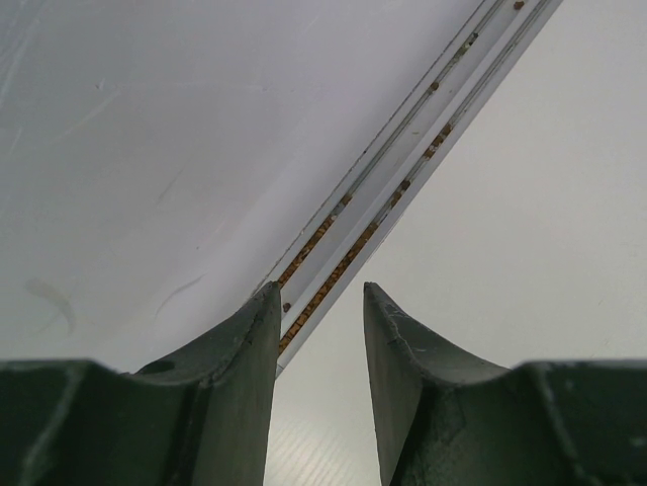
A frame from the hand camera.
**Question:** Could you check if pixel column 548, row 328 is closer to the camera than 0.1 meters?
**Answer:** No

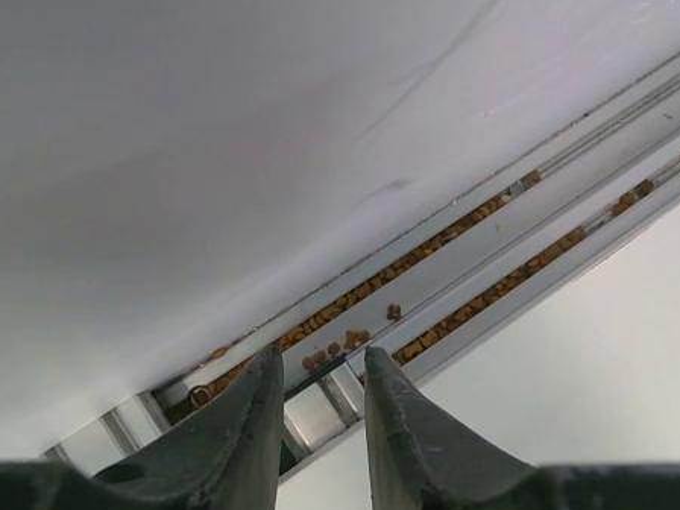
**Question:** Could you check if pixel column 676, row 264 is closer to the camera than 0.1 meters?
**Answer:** No

